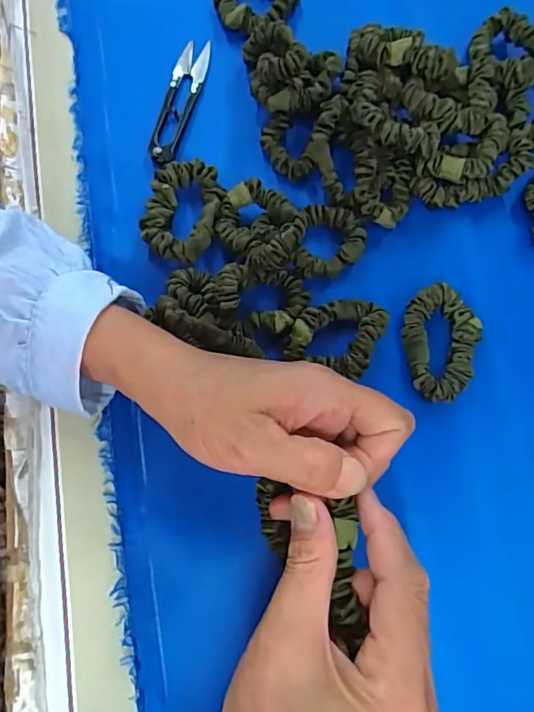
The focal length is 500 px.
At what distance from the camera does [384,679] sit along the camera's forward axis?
0.181 m

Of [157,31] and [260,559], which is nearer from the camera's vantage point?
[260,559]

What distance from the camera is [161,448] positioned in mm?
309

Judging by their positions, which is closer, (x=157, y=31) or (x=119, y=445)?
(x=119, y=445)

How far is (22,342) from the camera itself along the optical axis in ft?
0.850

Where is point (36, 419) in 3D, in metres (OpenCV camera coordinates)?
(-0.138, 0.038, 0.297)

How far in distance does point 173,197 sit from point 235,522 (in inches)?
8.28

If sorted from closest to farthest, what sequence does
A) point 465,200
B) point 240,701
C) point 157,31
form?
point 240,701 → point 465,200 → point 157,31

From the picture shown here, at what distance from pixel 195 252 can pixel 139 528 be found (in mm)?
173

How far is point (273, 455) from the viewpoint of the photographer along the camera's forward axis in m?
0.217

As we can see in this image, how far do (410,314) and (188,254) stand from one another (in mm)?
147

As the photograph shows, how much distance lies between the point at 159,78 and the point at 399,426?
29.9 centimetres

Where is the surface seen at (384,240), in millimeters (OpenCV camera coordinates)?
(81, -80, 352)

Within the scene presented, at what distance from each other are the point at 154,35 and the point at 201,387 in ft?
0.958

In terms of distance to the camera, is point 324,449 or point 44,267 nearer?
point 324,449

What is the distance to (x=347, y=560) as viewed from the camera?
22.4 cm

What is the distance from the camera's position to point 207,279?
318 millimetres

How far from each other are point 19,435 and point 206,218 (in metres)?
0.180

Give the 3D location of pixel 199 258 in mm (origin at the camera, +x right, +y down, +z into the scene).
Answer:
(-44, -63, 326)

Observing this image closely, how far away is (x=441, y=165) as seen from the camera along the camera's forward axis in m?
0.320

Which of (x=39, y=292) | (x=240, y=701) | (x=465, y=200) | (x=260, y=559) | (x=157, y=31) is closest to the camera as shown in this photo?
(x=240, y=701)

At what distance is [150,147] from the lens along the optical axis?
346 mm

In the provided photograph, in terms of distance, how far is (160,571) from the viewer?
28.9cm
